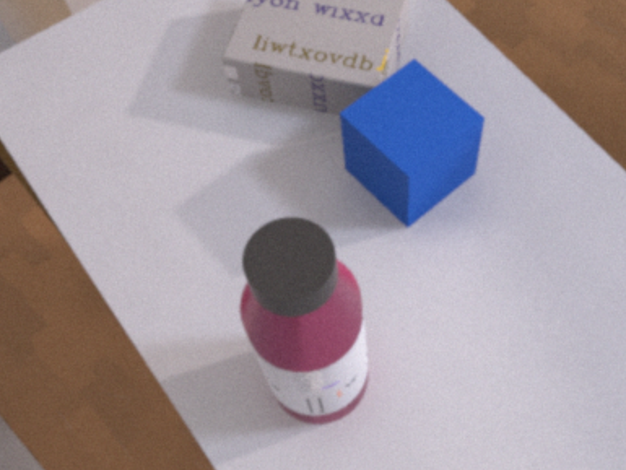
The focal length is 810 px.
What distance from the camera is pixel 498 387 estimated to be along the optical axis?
1.164 ft

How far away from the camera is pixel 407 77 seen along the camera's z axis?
0.38 metres

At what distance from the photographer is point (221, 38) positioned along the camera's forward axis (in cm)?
46.5

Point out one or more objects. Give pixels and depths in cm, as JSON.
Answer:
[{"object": "box", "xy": [314, 39], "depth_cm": 41.9}, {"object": "bottle", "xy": [304, 321], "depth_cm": 26.8}, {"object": "cube", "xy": [410, 142], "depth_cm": 36.4}]

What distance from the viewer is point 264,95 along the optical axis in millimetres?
436

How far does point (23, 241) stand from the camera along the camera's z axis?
0.74 m

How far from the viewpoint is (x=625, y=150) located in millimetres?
729
